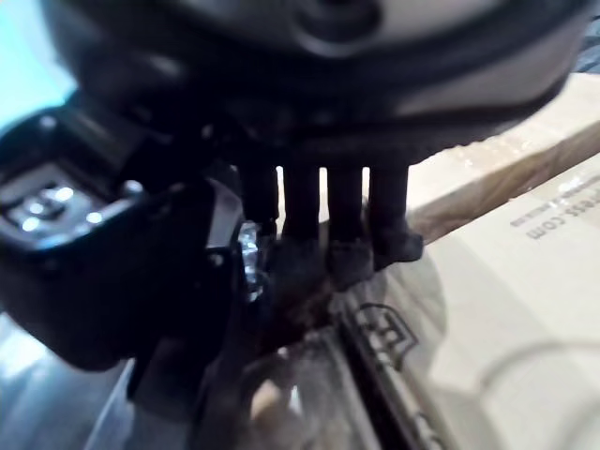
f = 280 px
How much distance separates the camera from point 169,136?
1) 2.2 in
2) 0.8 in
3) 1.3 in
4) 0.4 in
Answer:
1) 2.2 in
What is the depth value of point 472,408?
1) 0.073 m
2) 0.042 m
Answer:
1) 0.073 m
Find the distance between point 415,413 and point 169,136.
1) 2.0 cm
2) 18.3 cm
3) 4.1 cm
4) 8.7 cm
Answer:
4) 8.7 cm
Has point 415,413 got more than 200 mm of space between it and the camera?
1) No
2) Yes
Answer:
1) No
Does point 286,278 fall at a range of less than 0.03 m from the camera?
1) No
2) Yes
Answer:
1) No
